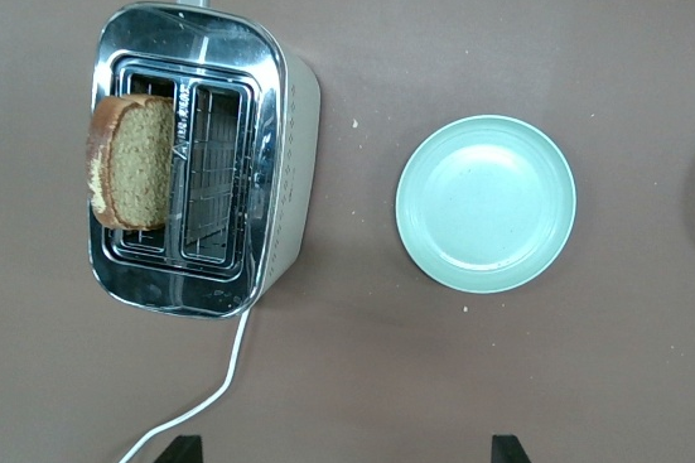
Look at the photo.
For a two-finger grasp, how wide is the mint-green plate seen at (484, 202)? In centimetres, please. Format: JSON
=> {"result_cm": 20.0}
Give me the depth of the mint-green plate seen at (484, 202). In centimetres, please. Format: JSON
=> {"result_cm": 55.9}
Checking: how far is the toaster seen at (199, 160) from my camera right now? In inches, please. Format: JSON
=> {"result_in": 15.8}
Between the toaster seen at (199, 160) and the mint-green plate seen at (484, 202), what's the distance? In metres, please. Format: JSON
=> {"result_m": 0.311}
